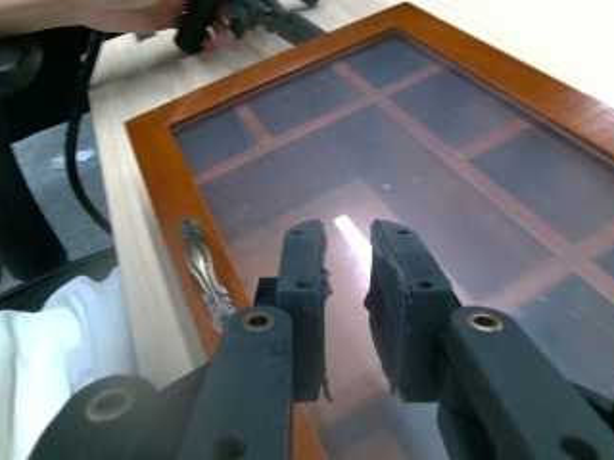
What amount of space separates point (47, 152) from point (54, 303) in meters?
1.584

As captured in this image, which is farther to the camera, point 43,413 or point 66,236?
point 66,236

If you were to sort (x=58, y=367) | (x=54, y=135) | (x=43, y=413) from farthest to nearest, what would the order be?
(x=54, y=135), (x=58, y=367), (x=43, y=413)

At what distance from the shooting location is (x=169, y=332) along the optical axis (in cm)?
22.4

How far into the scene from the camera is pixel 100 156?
337mm

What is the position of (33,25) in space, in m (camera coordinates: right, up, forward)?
(-0.221, 0.166, 0.338)

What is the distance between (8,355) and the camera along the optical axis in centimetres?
28.8

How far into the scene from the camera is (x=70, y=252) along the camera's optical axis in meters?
1.284

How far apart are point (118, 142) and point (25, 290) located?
0.235 m

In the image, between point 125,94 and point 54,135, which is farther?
point 54,135

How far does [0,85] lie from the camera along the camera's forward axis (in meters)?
0.315

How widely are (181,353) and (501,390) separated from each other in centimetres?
18.8

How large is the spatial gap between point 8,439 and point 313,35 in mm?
346

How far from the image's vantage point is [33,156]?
1.655 meters

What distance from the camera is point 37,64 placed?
13.69 inches

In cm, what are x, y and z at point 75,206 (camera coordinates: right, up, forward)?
(-78.2, 8.1, 141.6)

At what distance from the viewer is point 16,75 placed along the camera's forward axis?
0.317 meters
